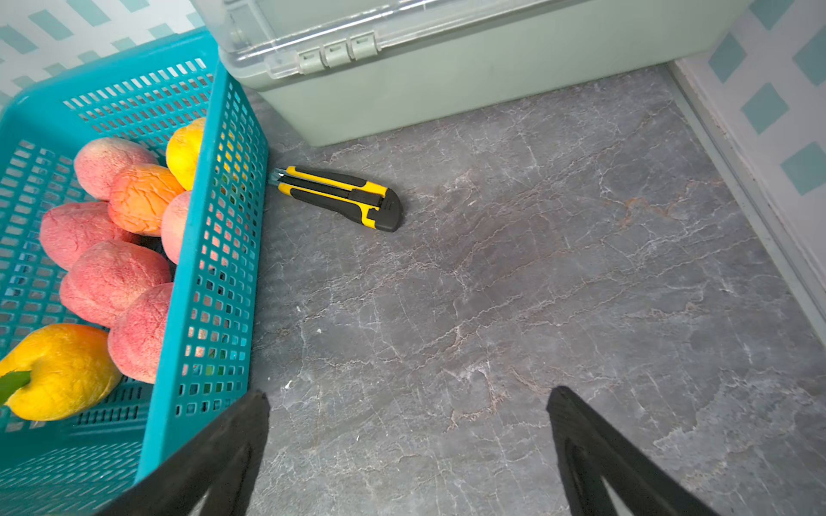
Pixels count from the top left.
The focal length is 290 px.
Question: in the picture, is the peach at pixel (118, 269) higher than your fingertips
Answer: Yes.

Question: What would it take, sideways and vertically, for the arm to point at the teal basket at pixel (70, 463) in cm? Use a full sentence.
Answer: In the plane normal to the approach direction, the tool must move to align with the teal basket by 25.9 cm to the left and 14.8 cm down.

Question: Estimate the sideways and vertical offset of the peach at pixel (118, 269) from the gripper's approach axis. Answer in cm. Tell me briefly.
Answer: Move 24.9 cm to the left and 3.7 cm down.

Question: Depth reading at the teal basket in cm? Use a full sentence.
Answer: Along the camera's viewing axis, the teal basket is 22.2 cm out.

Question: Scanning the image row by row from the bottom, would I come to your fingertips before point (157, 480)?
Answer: No.

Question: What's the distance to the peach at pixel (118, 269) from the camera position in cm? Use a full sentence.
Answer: The estimated depth of the peach at pixel (118, 269) from the camera is 24.8 cm.

